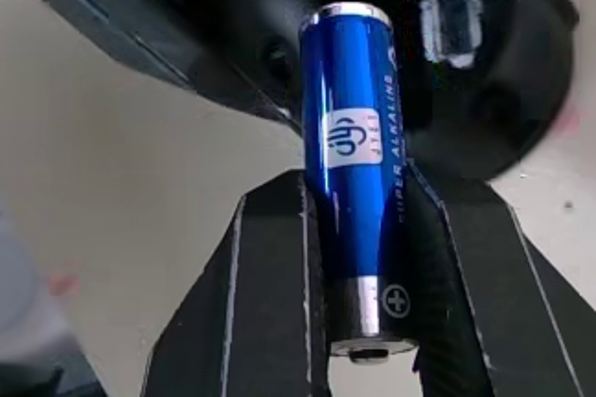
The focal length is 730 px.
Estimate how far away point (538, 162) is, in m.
0.15
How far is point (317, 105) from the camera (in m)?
0.10
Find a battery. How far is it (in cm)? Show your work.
Position in the image: (352, 125)
Edges: (308, 184), (403, 179)
Apparent size = √((403 − 308)² + (184 − 179)²) = 95 px
True size ≈ 1.2 cm
Distance = focal length × true size / apparent size = 730 × 1.2 / 95 = 9.2 cm
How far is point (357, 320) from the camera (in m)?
0.08
